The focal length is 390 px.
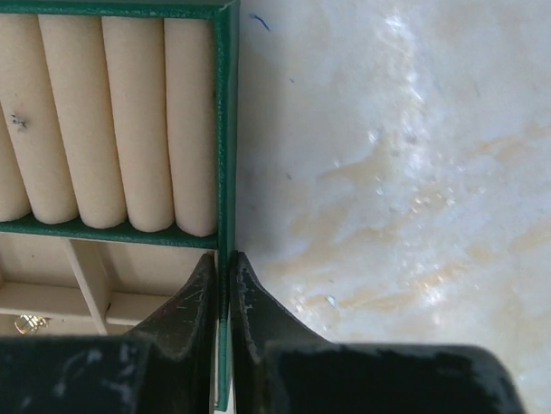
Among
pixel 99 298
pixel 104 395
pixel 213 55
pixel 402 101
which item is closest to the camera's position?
pixel 104 395

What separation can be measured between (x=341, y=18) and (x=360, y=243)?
7.7 cm

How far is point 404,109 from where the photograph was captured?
124 mm

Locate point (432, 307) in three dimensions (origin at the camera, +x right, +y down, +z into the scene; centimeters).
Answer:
(6.3, 4.1, 16.5)

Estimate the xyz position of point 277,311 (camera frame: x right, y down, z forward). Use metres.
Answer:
(0.000, 0.024, 0.091)

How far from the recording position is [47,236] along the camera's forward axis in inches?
5.75

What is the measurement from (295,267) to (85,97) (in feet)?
0.317

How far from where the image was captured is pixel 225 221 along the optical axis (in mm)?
121

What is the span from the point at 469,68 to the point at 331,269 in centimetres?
8.2

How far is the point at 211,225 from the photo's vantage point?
12.4 centimetres

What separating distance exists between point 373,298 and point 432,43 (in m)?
0.097

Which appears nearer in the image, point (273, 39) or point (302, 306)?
point (273, 39)

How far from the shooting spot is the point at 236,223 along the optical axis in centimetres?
14.6

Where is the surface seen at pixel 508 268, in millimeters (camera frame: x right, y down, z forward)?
(87, 23, 154)

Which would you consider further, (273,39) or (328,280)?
(328,280)

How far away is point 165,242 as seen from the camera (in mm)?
124

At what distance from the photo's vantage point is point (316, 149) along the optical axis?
13.1 cm

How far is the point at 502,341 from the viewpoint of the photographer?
0.569 feet

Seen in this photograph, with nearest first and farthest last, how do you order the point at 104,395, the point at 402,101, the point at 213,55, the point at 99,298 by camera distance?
the point at 104,395 < the point at 213,55 < the point at 402,101 < the point at 99,298

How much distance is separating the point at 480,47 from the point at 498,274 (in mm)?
85

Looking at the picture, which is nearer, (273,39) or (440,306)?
(273,39)

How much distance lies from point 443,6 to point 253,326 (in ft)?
0.320

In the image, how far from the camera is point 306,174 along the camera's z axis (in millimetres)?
135
